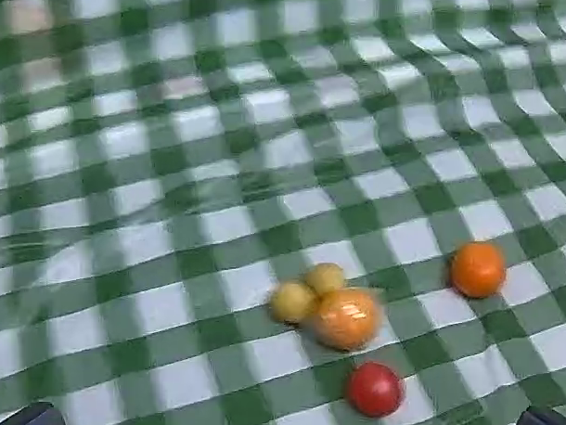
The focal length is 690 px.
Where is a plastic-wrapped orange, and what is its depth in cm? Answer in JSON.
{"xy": [347, 317], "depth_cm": 41.3}
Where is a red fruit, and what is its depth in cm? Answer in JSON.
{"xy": [372, 388], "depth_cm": 38.8}
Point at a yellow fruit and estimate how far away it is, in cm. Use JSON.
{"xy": [290, 304], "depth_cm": 43.3}
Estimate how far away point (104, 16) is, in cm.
55.6
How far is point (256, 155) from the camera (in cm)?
53.2
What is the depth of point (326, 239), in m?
0.48
